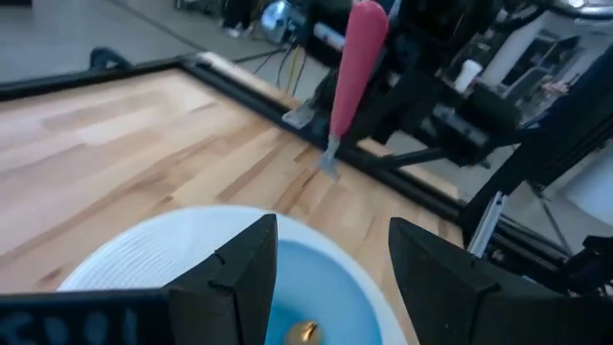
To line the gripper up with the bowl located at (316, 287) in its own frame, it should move 3 millimetres to the left and 179 millimetres down.
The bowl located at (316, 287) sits 257 millimetres from the gripper's fingertips.
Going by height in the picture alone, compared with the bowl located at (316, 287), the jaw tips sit higher.
